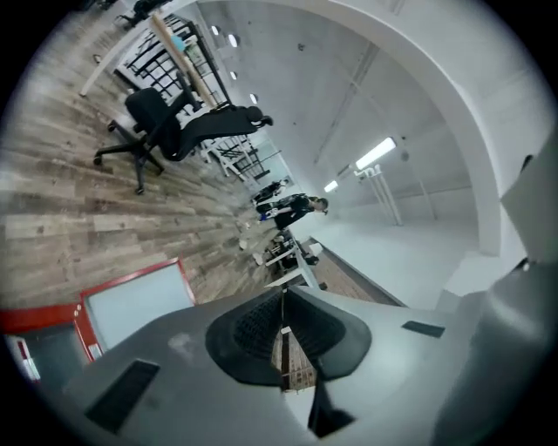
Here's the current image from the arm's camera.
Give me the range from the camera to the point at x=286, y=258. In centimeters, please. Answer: 289.7 cm.
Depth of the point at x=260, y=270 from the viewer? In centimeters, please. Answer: 223.4 cm.
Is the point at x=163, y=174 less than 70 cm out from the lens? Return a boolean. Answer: False
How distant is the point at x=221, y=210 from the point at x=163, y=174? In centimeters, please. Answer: 107.5 cm.
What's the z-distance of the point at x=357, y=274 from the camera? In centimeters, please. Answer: 195.0 cm.
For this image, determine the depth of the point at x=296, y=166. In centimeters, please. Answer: 577.8 cm.
